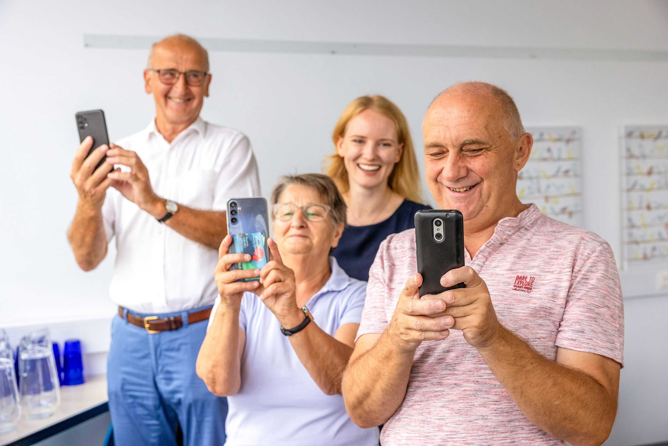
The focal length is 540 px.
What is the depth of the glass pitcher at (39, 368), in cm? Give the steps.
Edge pixels: (31, 333), (44, 418)
Physical size ≈ 32.6 cm
Size in pixels = √((44 − 31)² + (418 − 333)²) = 86 px
Depth = focal length × physical size / size in pixels = 540 × 32.6 / 86 = 204.7 cm
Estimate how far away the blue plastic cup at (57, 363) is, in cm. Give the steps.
Edge pixels: (54, 341), (62, 383)
Physical size ≈ 19.7 cm
Size in pixels = √((62 − 54)² + (383 − 341)²) = 43 px
Depth = focal length × physical size / size in pixels = 540 × 19.7 / 43 = 247.4 cm
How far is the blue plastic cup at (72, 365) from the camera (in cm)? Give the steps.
Edge pixels: (73, 339), (73, 385)
Physical size ≈ 20.6 cm
Size in pixels = 385 − 339 = 46 px
Depth = focal length × physical size / size in pixels = 540 × 20.6 / 46 = 241.8 cm
